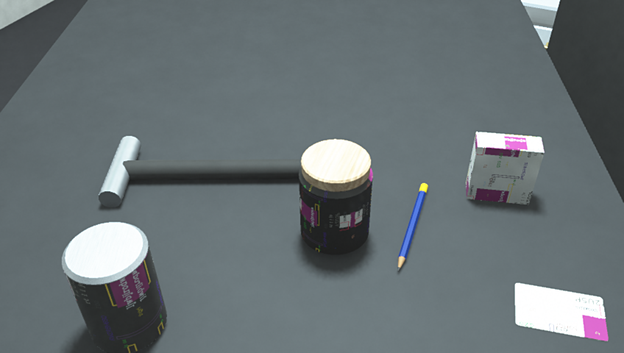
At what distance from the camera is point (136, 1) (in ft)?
3.888

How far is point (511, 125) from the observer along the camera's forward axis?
33.69 inches

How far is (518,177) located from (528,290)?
14.0 centimetres

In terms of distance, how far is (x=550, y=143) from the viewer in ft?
2.698

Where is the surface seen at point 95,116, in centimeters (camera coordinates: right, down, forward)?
(-31.6, -8.7, 88.4)

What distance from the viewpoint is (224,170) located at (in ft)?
2.477

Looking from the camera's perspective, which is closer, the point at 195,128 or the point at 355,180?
the point at 355,180

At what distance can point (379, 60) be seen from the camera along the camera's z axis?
0.999 metres

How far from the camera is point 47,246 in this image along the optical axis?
0.686 m

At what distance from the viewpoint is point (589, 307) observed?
61.3cm

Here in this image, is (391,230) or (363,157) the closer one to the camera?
(363,157)

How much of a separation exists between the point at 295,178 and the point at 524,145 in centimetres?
27.5

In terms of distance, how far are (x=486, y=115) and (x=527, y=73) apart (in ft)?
0.483

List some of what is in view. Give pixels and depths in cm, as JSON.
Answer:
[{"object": "pencil", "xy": [412, 225], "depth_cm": 69.4}, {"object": "box", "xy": [503, 168], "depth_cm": 70.0}]

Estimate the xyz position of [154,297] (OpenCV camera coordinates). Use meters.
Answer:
(-0.146, 0.112, 0.561)

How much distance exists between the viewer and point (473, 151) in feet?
2.346

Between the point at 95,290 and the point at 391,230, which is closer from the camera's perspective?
the point at 95,290

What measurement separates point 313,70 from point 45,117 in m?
0.411
